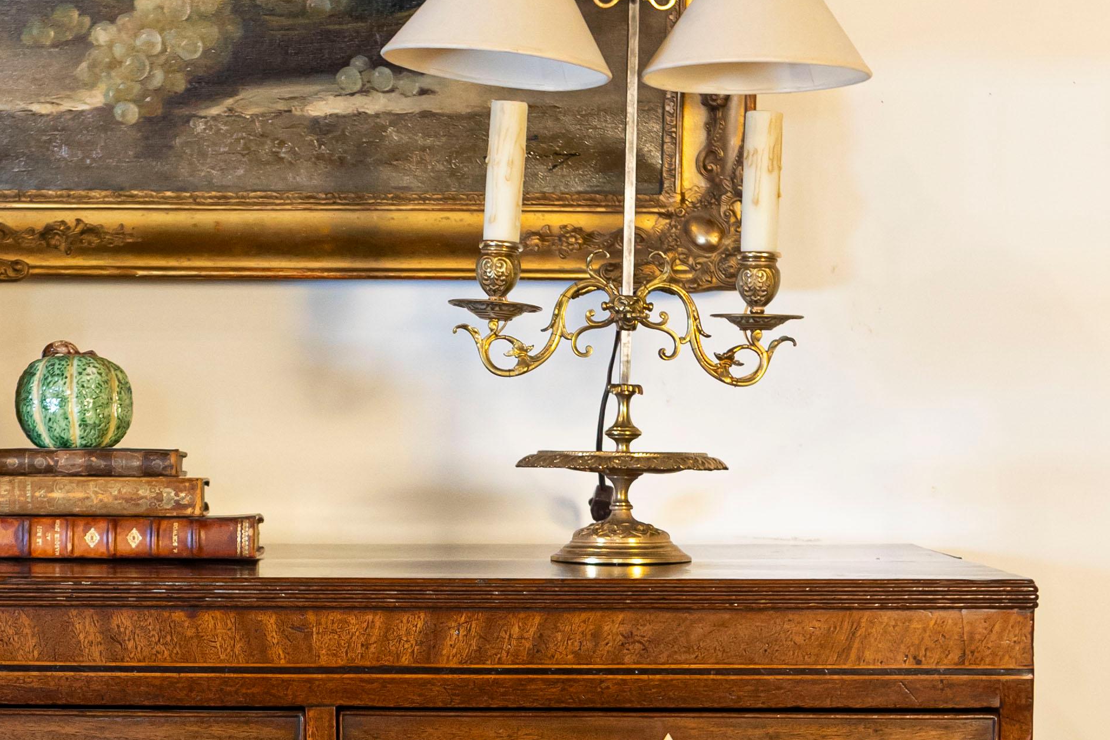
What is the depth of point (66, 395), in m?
2.258
